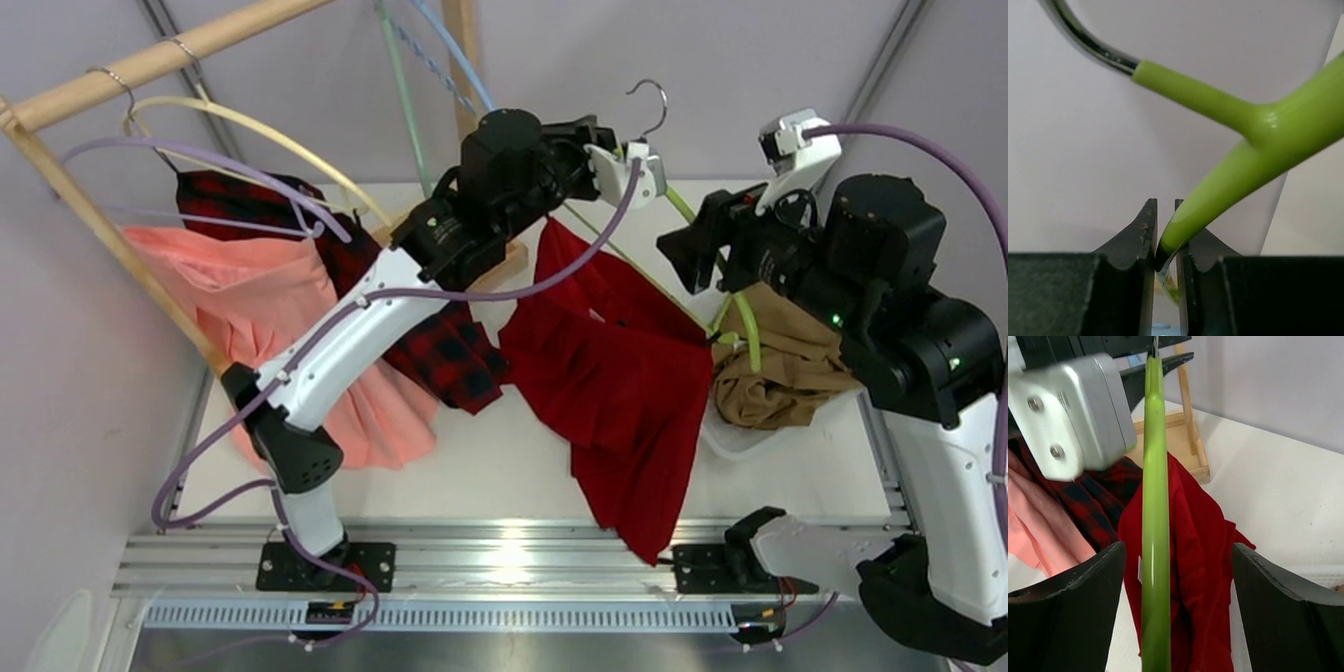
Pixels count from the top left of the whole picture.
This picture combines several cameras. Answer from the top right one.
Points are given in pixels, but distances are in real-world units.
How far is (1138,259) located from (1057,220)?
48.0 centimetres

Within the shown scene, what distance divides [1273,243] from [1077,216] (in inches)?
18.02

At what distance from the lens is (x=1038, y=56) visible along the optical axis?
44.2 cm

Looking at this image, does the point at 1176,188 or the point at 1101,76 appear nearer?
the point at 1101,76

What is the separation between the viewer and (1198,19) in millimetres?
540

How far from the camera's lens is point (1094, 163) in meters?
0.504

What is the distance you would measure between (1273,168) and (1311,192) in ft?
2.010

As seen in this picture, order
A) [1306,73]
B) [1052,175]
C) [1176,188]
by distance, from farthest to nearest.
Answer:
[1306,73] → [1176,188] → [1052,175]

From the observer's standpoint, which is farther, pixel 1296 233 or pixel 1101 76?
pixel 1296 233

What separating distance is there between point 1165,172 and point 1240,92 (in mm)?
244

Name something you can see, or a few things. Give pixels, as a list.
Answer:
- lime hanger (1280,133)

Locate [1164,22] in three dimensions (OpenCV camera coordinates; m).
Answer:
(-0.022, -0.275, 0.514)

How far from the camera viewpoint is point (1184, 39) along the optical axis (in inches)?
21.05

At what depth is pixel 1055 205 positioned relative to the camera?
1.601ft

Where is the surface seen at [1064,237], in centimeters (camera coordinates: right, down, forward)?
(-20.7, 13.0, 50.3)

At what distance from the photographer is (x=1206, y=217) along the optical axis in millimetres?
85

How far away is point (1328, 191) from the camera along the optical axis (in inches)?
22.56

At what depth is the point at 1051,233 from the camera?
49.2 cm
